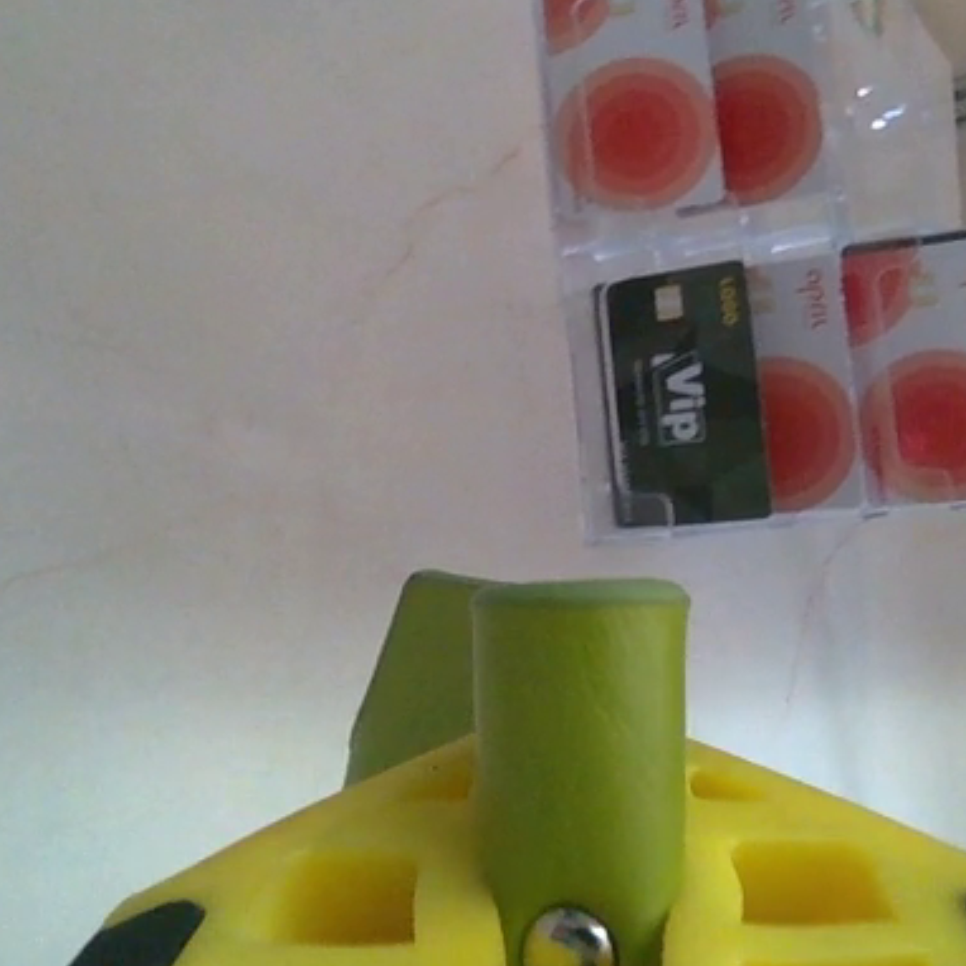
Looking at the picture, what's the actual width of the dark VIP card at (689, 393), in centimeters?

approximately 5 cm

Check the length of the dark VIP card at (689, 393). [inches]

approximately 3 in

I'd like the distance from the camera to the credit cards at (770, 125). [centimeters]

approximately 34 cm

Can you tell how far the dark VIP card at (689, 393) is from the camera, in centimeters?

approximately 33 cm

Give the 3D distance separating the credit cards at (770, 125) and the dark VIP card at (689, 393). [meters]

approximately 0.10 m

